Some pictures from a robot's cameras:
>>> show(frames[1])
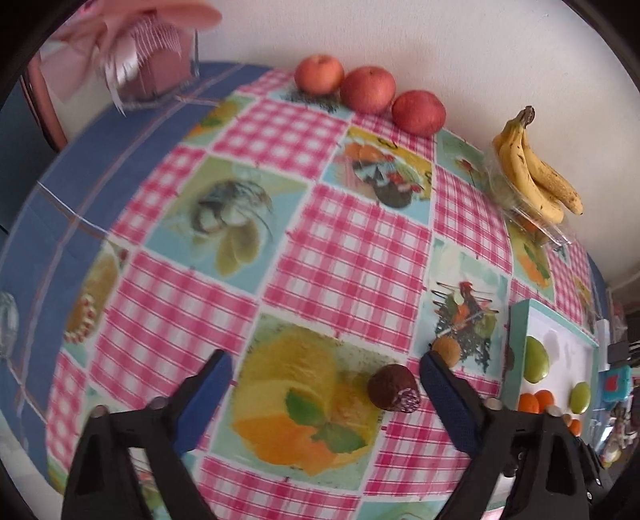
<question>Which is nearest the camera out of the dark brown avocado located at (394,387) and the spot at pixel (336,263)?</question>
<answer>The dark brown avocado located at (394,387).</answer>
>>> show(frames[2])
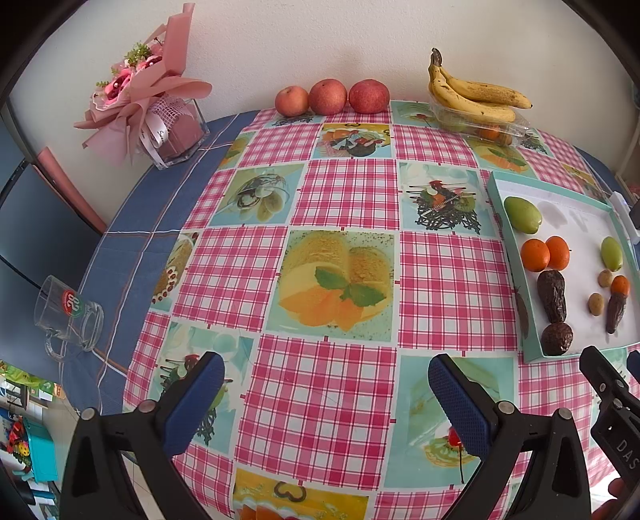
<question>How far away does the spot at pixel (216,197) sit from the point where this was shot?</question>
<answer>322 mm.</answer>
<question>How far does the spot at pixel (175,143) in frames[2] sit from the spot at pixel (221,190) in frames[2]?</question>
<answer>209 mm.</answer>
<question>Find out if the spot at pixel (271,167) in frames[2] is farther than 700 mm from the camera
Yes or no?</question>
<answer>No.</answer>
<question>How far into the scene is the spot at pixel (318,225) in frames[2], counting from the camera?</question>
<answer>264 mm.</answer>
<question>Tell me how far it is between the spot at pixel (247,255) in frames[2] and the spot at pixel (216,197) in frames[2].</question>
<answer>135 mm.</answer>
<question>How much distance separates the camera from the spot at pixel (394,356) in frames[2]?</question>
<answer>190 mm.</answer>
